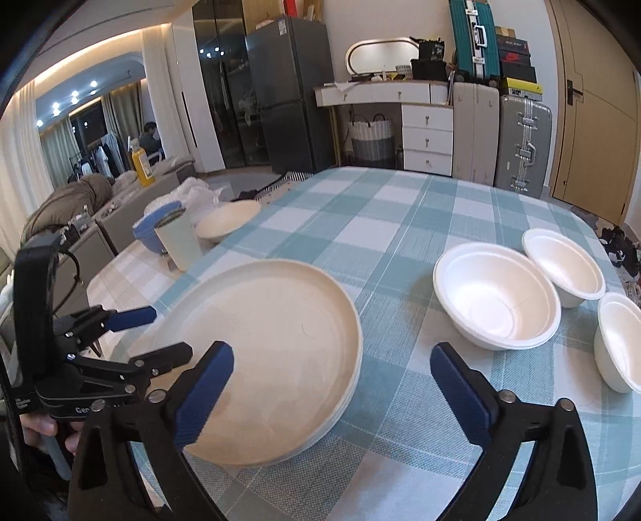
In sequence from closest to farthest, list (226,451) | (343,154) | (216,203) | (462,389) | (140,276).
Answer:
(462,389)
(226,451)
(140,276)
(216,203)
(343,154)

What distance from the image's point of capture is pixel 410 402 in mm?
180

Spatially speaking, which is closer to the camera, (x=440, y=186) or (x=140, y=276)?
(x=440, y=186)

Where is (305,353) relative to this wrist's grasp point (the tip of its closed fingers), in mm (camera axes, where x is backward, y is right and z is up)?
(-82, -26, -32)

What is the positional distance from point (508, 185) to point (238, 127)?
2.836 meters

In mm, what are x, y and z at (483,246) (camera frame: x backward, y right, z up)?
(-249, 177, 36)

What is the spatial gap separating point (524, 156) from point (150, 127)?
5197 millimetres

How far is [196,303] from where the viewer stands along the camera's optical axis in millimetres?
242

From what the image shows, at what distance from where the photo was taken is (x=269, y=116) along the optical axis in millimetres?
1982

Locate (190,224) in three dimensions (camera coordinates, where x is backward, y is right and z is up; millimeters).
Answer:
(-485, -324, 120)

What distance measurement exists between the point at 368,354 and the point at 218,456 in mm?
161

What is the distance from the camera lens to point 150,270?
0.589 meters

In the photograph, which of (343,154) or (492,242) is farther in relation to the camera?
(343,154)

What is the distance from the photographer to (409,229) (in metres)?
0.372

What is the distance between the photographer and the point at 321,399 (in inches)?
6.95

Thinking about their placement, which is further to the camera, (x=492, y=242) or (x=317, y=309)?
(x=492, y=242)

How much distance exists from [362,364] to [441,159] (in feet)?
5.912

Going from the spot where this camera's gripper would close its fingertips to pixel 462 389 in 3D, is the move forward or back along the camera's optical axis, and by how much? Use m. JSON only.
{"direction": "back", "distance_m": 0.055}

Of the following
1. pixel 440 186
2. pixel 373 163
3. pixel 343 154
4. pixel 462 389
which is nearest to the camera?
pixel 462 389

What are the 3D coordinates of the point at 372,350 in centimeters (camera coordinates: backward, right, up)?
(-22.4, 3.8, -7.0)

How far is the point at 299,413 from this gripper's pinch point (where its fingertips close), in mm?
87

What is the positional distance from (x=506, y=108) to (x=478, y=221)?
1.473m

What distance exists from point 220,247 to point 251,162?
2781 mm

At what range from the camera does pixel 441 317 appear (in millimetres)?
240

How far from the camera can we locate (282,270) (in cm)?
26.5

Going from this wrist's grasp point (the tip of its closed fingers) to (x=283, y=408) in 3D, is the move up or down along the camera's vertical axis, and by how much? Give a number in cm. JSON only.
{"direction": "down", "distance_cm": 7.1}

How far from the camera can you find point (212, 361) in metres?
0.087
